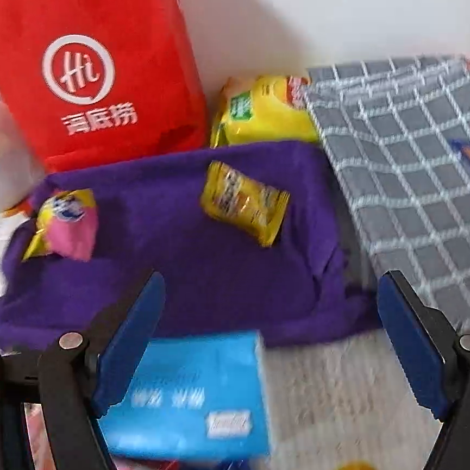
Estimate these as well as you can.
If you scatter-plot the objects' pixel coordinates on matplotlib's default y-up axes without inverting them, which of the blue pack or the yellow packet at (236, 199) is plotted higher? Answer: The blue pack.
Stitching this image onto the left end of a panorama, would the grey checked cloth at (387, 120) sit nearer the stitch line than the far edge? Answer: Yes.
In a depth image where larger numbers mean farther from the camera, which would have the smaller value, the yellow packet at (236, 199) or the blue pack? Answer: The blue pack.
Using a camera frame where z increases straight out from the lens, is the z value of the blue pack smaller than that of the yellow packet at (236, 199)? Answer: Yes.
